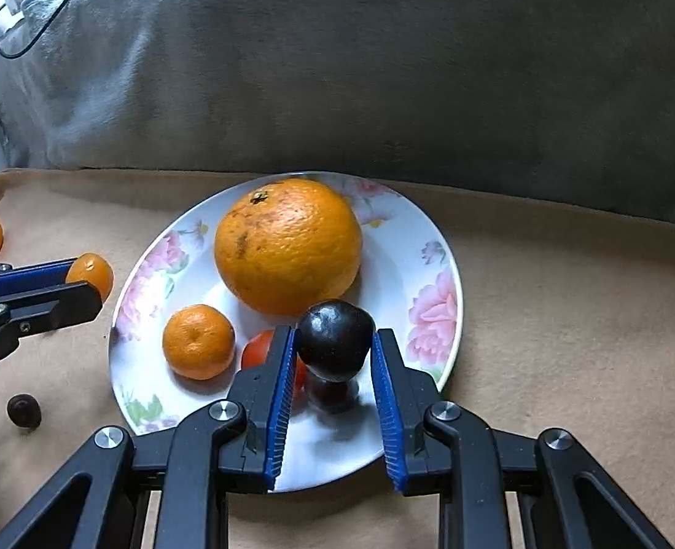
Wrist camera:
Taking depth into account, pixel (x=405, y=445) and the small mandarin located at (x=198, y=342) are 118 mm apart.
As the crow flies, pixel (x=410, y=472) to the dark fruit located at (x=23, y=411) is 241 mm.
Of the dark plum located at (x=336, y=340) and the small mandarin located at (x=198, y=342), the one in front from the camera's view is the dark plum.
